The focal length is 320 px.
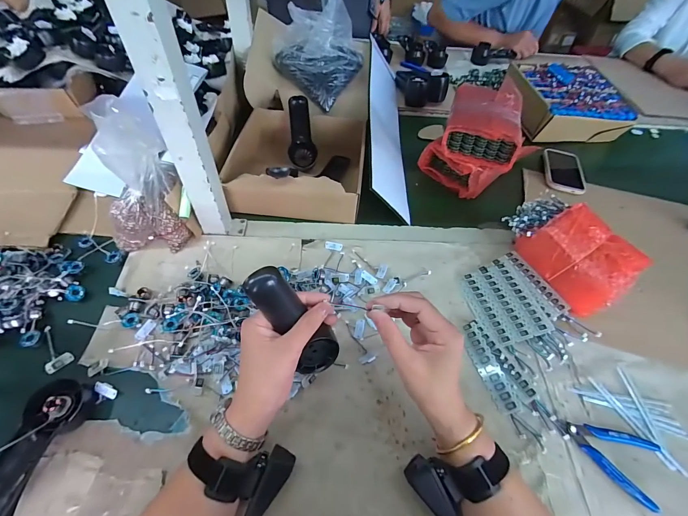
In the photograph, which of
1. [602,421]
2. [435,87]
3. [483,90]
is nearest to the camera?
[602,421]

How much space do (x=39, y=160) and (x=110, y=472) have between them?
680 millimetres

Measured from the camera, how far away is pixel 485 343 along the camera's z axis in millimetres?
479

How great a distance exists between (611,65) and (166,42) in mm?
1590

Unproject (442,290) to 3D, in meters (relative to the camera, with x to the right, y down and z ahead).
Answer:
(0.165, 0.054, 0.539)

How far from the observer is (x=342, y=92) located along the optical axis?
2.441 ft

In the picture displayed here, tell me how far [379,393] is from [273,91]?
2.217 feet

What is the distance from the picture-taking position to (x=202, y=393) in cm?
41.5

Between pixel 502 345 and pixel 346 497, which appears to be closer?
pixel 346 497

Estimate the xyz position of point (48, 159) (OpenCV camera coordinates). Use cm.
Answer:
(-64.5, -21.6, 70.6)

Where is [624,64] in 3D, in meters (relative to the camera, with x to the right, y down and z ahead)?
(1.051, -0.725, 1.211)

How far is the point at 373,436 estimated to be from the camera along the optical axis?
40.6cm

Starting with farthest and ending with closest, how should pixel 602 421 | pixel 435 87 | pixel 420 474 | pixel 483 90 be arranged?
pixel 435 87 > pixel 483 90 > pixel 602 421 > pixel 420 474

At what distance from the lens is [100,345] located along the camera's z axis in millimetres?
447

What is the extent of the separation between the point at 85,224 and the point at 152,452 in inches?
16.81

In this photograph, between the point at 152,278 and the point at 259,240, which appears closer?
the point at 152,278

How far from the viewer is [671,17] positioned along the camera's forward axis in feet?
3.972

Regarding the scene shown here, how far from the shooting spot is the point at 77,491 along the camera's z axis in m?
0.359

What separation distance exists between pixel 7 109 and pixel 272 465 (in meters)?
0.913

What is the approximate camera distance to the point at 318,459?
15.47 inches

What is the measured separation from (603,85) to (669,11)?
793 millimetres

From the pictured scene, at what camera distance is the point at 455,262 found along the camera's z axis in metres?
0.570

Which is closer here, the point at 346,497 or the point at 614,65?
the point at 346,497
